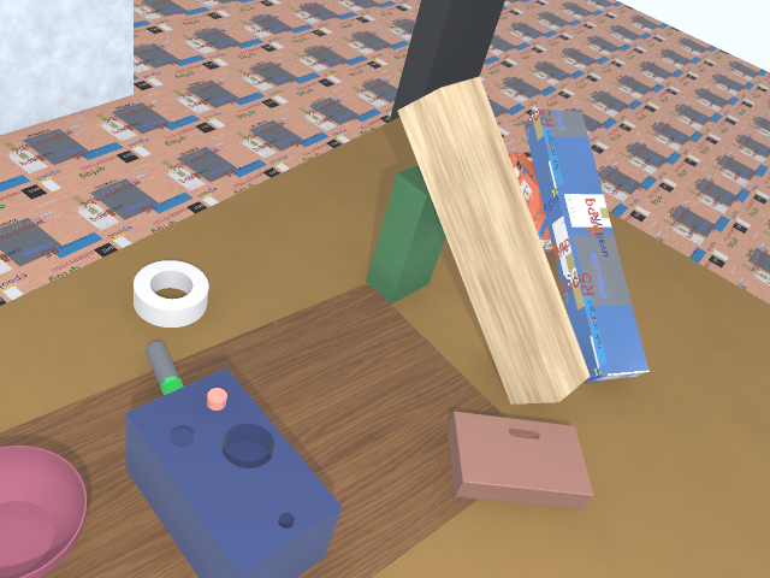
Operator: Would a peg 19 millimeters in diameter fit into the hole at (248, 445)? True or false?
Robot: true
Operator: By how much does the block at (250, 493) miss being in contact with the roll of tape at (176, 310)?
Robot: 96 millimeters
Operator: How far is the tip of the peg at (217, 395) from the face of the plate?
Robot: 7 millimeters
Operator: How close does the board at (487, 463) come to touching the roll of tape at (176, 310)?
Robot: 209 millimeters
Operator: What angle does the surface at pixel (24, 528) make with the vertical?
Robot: 90°
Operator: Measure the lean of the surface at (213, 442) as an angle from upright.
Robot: 90°
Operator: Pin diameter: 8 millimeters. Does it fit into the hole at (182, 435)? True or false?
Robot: true
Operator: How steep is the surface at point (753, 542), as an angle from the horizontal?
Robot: 0°
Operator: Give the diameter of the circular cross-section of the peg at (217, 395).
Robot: 12 millimeters
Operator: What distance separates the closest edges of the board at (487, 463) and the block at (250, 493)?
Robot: 104 millimeters
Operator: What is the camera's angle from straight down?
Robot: 49°
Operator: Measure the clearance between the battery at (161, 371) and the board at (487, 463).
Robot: 190 millimeters
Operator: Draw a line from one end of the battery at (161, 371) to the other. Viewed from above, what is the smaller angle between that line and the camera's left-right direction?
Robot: 60°
